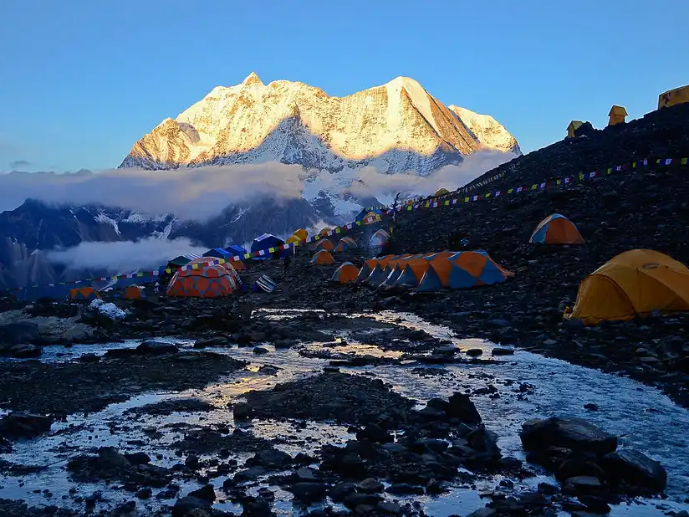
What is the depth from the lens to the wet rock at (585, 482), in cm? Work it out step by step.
Opposite edges: (564, 484), (601, 483)
Actual size across the view ≈ 35.0 cm
Size in the image = sqrt((601 - 564)^2 + (484 - 483)^2) = 37 px
Focal length ≈ 640 px
Distance = focal length * actual size / size in the image = 640 * 35.0 / 37 = 605.4 cm
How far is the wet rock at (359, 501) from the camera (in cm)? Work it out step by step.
Opposite edges: (342, 502), (381, 499)
Actual size across the view ≈ 34.8 cm
Size in the image = sqrt((381 - 342)^2 + (502 - 499)^2) = 39 px
Distance = focal length * actual size / size in the image = 640 * 34.8 / 39 = 571.1 cm
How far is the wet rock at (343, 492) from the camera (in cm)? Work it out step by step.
Opposite edges: (331, 498), (352, 483)
Actual size across the view ≈ 24.1 cm
Size in the image = sqrt((352 - 331)^2 + (498 - 483)^2) = 26 px
Distance = focal length * actual size / size in the image = 640 * 24.1 / 26 = 593.2 cm
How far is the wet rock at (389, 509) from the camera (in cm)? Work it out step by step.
Opposite edges: (377, 505), (402, 510)
Actual size across the view ≈ 22.1 cm
Size in the image = sqrt((402 - 377)^2 + (510 - 505)^2) = 25 px
Distance = focal length * actual size / size in the image = 640 * 22.1 / 25 = 565.8 cm
